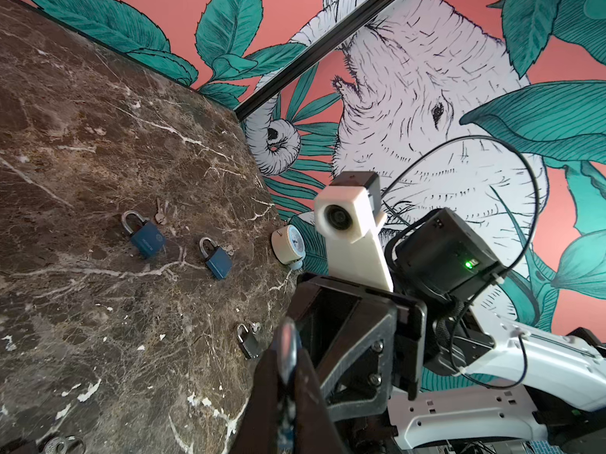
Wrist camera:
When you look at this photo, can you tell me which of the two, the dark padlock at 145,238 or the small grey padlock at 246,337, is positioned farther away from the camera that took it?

small grey padlock

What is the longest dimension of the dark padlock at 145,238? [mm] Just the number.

67

